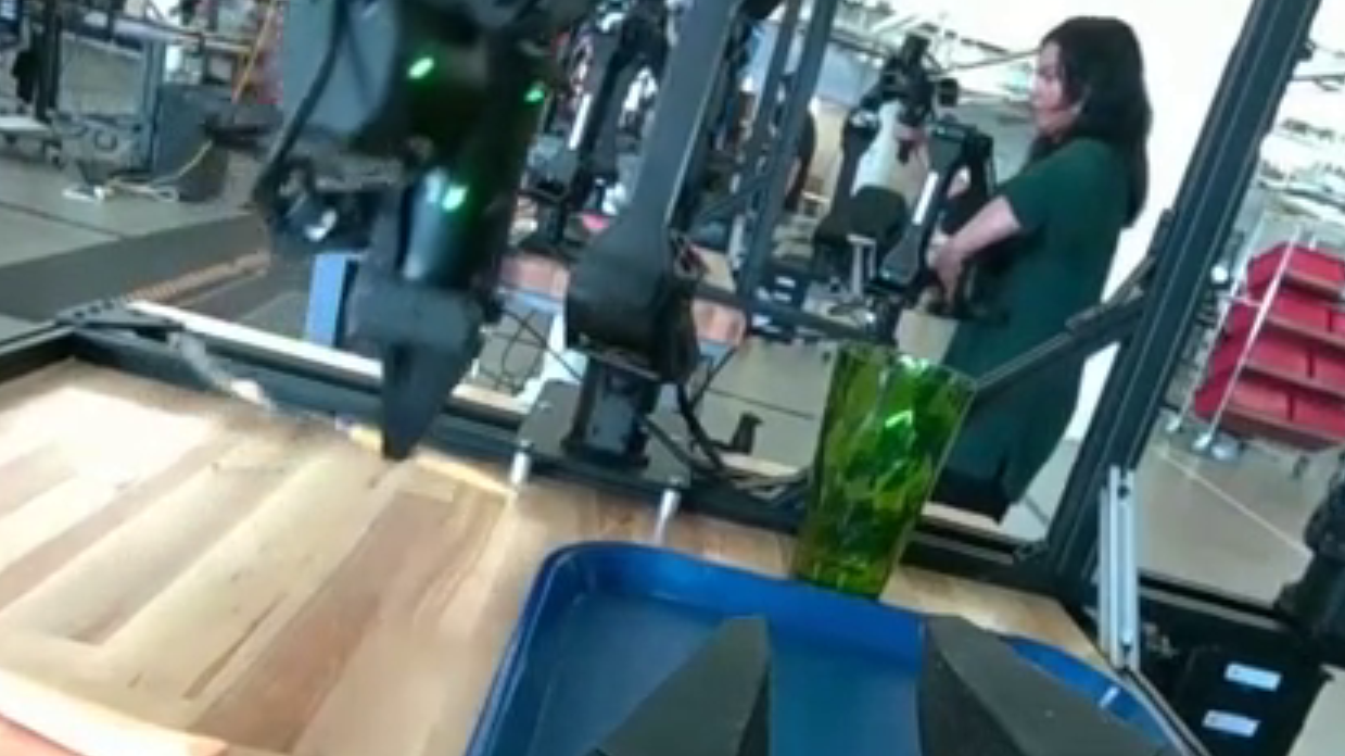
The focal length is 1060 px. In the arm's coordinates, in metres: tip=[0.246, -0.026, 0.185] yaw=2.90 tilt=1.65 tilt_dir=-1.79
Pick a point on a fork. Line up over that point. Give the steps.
Fork: pixel (135, 747)
Spot straight below the gripper: below the picture
Gap right in the picture ≈ -0.183 m
Gap up in the picture ≈ 0.223 m
Picture right, in the arm's axes = (cos(yaw), sin(yaw)) = (cos(2.90), sin(2.90)) = (-0.971, 0.239)
Picture up, in the arm's axes = (-sin(yaw), cos(yaw)) = (-0.239, -0.971)
Move = gap right × picture right + gap up × picture up = -0.183 × (-0.971, 0.239) + 0.223 × (-0.239, -0.971) = (0.124, -0.260) m
Goal = tip + move = (0.246, -0.026) + (0.124, -0.260) = (0.370, -0.286) m
Distance to move = √(0.124² + (-0.260)²) = 0.288 m
Lined up to begin with (within 0.02 m)? 0.288 ≥ 0.02, so no
